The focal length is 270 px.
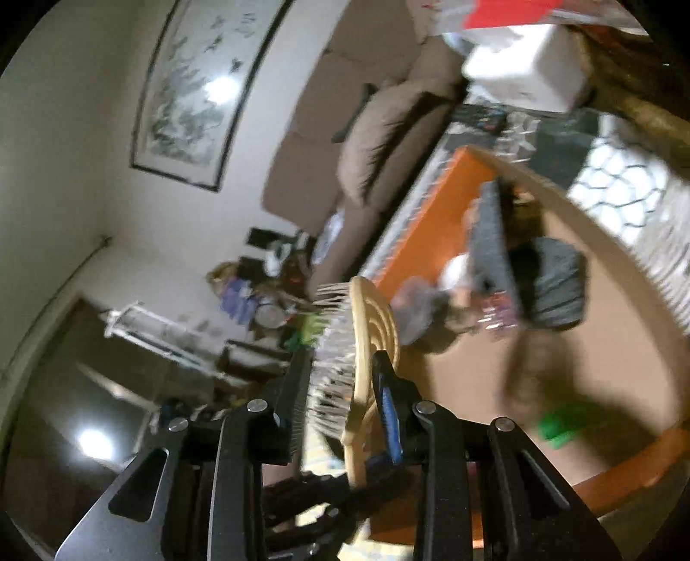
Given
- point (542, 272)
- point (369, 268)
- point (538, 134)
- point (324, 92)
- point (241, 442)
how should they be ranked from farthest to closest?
point (324, 92)
point (369, 268)
point (538, 134)
point (542, 272)
point (241, 442)

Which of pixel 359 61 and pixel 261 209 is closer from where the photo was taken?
pixel 359 61

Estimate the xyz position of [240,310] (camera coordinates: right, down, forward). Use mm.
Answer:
(-792, 193, 2039)

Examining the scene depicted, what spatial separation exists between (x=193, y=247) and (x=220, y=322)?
721mm

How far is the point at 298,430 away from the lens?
0.074m

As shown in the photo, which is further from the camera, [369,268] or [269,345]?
[269,345]

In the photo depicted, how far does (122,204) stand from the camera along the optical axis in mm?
1830

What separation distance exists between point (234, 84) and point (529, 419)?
2.077 metres

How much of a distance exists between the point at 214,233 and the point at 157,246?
0.702 m

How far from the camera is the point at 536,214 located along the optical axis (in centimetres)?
20.9

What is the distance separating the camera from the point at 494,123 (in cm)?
28.8

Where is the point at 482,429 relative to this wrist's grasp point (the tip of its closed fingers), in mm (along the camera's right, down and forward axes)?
(44, 8, -64)

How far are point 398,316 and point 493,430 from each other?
261 mm

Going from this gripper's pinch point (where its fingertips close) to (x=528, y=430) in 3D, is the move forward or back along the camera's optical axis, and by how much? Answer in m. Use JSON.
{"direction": "forward", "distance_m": 0.021}

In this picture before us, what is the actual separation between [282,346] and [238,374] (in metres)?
0.475

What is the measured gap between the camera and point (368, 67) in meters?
1.084

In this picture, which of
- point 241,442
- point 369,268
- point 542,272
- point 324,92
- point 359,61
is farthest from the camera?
point 324,92

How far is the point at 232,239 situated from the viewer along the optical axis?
80.97 inches

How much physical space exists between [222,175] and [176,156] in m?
0.466

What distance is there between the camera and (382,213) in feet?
3.453

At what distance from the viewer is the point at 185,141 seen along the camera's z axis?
1556mm

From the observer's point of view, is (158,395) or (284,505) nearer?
(284,505)

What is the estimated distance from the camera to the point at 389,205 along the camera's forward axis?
3.337ft

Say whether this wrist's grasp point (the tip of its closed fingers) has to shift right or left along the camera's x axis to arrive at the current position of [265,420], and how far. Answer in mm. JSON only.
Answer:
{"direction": "left", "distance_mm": 24}

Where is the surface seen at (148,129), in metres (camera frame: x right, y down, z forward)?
(-1.537, -1.268, 1.446)

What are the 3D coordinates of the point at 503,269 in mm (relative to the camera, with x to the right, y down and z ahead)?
(117, -12, 163)

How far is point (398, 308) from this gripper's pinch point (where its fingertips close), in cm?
21.1
